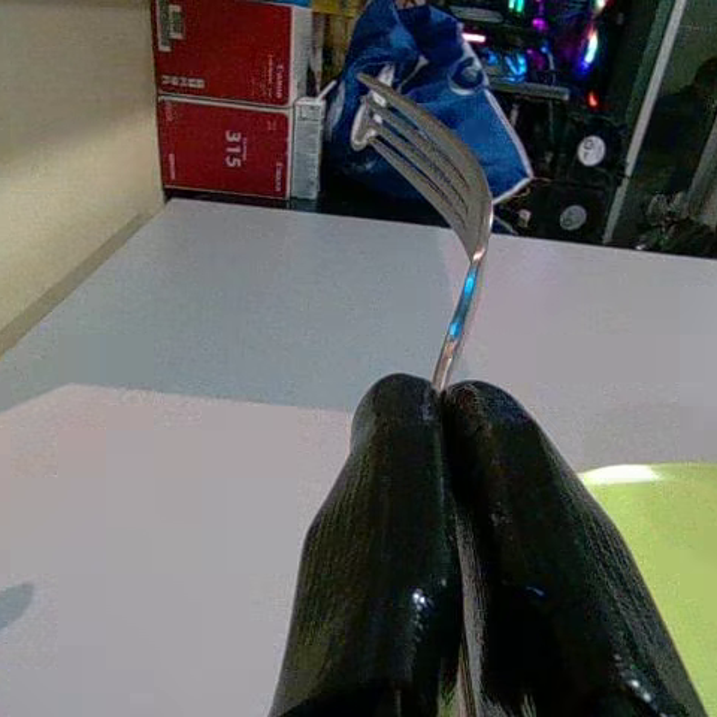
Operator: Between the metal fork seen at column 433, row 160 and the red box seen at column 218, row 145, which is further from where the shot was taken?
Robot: The red box.
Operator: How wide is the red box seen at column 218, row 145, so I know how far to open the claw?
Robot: 97 mm.
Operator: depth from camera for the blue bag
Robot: 743 mm.
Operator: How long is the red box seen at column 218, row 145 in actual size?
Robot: 145 mm.
